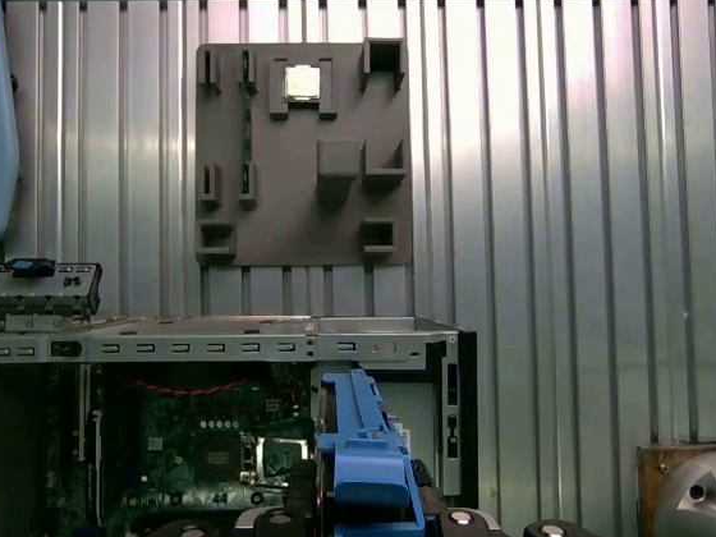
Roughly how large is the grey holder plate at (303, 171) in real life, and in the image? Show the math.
Real size ≈ 21.5 cm
Opposite edges: (303, 44), (303, 265)
Size in pixels = 265 − 44 = 221 px
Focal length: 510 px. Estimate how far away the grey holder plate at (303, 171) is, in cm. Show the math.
Distance = focal length × real size ÷ size in pixels = 510 × 21.5 ÷ 221 = 49.6 cm
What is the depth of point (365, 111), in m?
0.49
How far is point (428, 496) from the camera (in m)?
0.12
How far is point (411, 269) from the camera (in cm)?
49.4
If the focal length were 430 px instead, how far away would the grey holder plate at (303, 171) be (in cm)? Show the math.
Distance = focal length × real size ÷ size in pixels = 430 × 21.5 ÷ 221 = 41.8 cm
